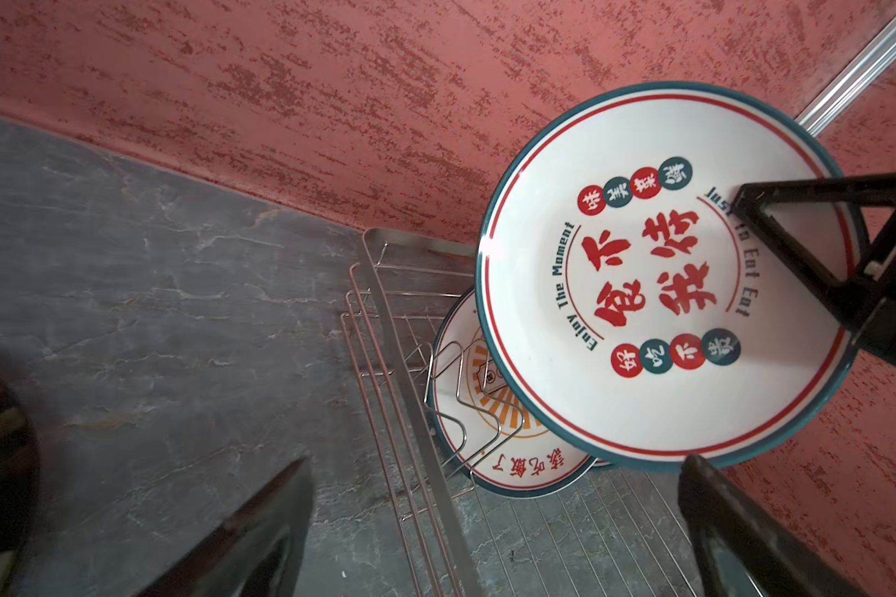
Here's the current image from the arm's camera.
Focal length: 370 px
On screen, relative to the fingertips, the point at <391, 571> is lower.
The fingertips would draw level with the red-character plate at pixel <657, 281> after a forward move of 13 cm.
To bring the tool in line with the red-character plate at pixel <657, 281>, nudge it right.
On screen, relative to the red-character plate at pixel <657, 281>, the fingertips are lower.
